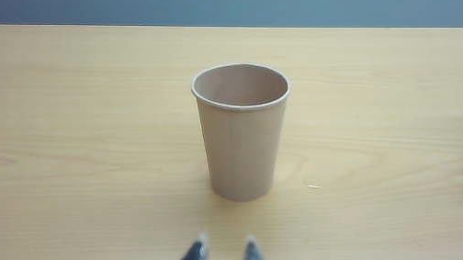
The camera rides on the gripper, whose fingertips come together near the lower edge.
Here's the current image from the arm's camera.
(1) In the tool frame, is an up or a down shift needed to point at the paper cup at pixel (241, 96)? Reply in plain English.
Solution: It's down.
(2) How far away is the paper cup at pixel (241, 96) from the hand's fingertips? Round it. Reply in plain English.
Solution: 26 centimetres from the fingertips.
